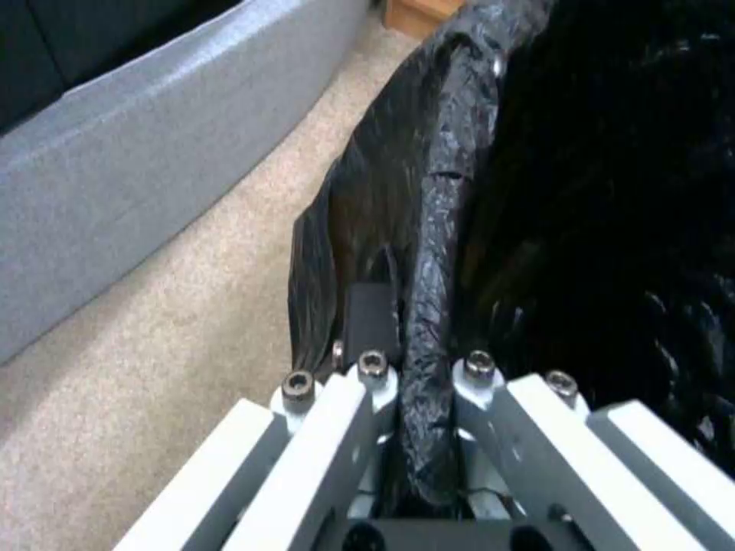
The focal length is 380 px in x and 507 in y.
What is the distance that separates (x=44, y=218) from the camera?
0.39m

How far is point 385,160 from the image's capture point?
0.14 meters

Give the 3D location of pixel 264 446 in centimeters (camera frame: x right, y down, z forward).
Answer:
(-2.2, 2.7, 7.8)

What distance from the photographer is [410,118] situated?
133 millimetres

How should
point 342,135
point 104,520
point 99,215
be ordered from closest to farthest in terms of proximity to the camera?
point 104,520 < point 99,215 < point 342,135

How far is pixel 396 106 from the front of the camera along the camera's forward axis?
0.461 ft

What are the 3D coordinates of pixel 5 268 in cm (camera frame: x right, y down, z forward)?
(-37.3, -0.5, 38.0)

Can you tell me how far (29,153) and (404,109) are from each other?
406 millimetres

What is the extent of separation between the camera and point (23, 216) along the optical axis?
37.1 centimetres

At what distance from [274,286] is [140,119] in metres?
0.22

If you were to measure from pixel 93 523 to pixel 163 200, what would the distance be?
291 mm

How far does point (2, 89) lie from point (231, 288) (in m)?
0.27

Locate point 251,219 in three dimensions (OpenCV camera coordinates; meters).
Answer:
(-0.179, -0.065, 0.577)

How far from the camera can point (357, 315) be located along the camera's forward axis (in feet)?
0.37

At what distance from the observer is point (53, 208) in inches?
15.36

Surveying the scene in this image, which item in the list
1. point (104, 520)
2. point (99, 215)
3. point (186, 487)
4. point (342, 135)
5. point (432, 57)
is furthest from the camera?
point (342, 135)

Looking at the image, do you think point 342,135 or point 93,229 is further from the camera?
point 342,135

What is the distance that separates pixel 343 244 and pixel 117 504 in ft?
1.25

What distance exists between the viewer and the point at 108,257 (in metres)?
0.47

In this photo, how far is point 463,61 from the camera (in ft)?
0.39

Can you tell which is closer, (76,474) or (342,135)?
(76,474)

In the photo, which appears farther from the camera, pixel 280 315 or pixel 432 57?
pixel 280 315

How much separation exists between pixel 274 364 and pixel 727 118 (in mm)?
437
